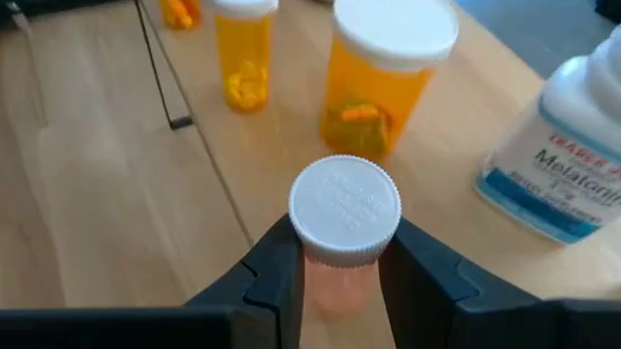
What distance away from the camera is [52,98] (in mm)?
368

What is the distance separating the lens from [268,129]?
184 mm

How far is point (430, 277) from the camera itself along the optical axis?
0.069 metres

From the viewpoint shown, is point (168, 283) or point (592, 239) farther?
point (168, 283)

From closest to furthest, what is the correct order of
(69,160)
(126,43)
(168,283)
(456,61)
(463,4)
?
(456,61) < (168,283) < (69,160) < (126,43) < (463,4)

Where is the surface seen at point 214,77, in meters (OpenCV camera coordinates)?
(-0.051, -0.051, 0.199)

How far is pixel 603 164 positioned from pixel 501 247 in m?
0.053

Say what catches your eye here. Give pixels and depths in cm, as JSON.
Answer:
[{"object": "small pink bottle", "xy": [341, 232], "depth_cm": 8.5}]

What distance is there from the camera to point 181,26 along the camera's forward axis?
21.6 cm

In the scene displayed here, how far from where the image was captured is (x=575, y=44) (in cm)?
196.6

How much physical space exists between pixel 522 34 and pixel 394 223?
7.514 ft

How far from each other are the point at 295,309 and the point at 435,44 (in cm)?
9.6

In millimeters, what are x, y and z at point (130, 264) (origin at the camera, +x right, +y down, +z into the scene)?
(-137, 69, 291)

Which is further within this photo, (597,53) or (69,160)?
(69,160)

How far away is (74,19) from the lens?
1.422 ft

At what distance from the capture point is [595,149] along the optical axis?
0.412ft

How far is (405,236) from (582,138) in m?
0.082

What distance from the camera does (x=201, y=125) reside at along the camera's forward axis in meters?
0.182
